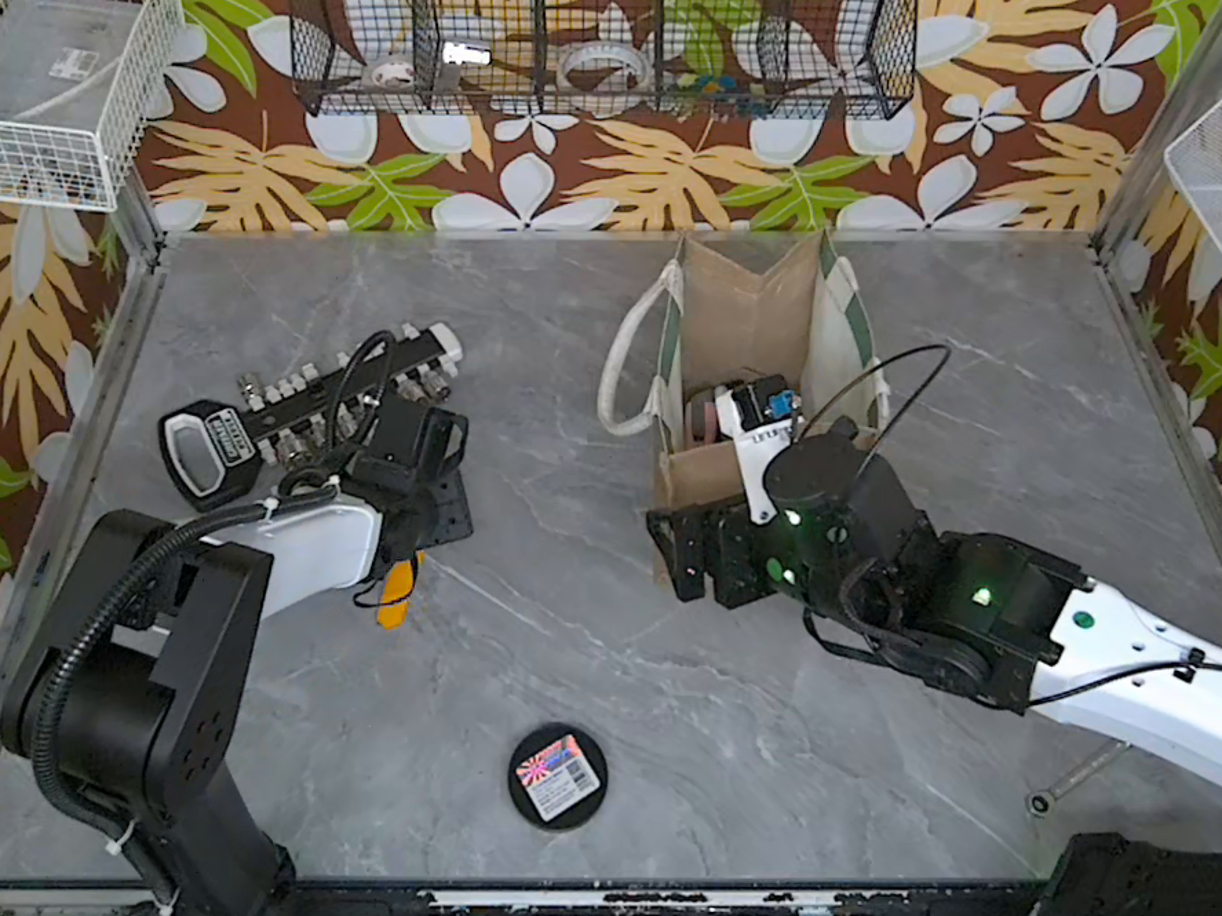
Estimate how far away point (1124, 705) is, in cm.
48.6
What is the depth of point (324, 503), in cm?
66.5
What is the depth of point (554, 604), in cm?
93.8
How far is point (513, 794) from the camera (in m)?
0.810
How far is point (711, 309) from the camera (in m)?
0.925
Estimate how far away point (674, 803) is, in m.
0.831
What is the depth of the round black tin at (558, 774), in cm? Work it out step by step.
Actual size ≈ 8.2 cm
Edges: (507, 774), (608, 774)
Size in pixels = 608 − 507 = 101 px
Focal length ≈ 1010 px
Depth = focal length × actual size ÷ size in pixels = 1010 × 8.2 ÷ 101 = 82.0 cm
